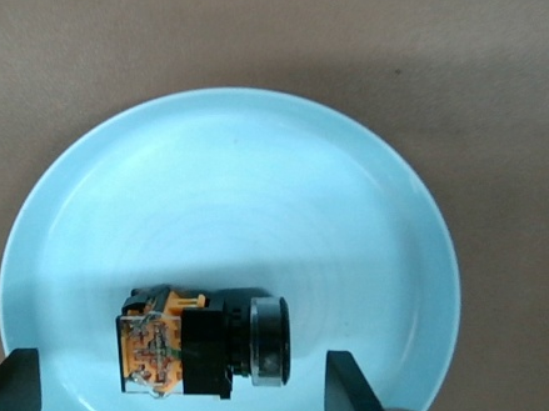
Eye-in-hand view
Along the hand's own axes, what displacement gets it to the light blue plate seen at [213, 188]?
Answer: right by 0.4 in, up by 2.4 in and forward by 1.6 in
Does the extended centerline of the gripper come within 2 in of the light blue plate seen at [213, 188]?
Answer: no
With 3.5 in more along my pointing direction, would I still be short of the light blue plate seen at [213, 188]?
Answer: no
